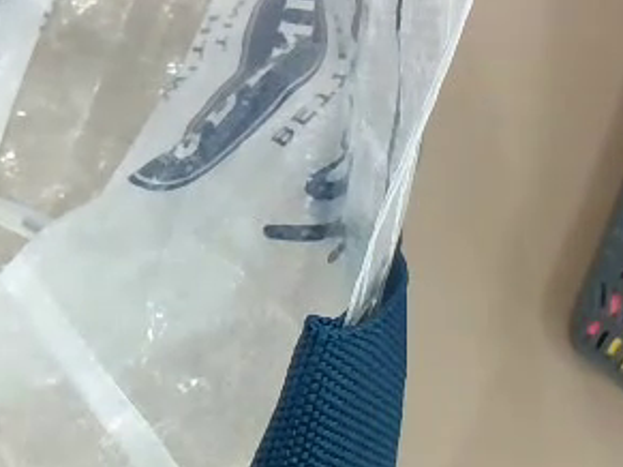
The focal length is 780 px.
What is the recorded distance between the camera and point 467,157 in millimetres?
335

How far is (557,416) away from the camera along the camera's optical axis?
0.34 metres

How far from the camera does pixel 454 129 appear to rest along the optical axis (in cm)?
33.4

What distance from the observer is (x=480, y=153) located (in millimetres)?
336

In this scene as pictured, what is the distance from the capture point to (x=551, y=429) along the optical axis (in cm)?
34.0

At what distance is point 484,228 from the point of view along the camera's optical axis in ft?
1.10

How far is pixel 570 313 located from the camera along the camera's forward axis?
0.34 meters

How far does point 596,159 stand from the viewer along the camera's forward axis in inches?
13.40

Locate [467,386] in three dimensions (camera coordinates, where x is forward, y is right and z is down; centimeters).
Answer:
(33.4, 7.0, 6.6)

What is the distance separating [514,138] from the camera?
0.34 m

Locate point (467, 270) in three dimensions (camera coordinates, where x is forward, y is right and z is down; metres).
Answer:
(0.334, 0.068, 0.015)
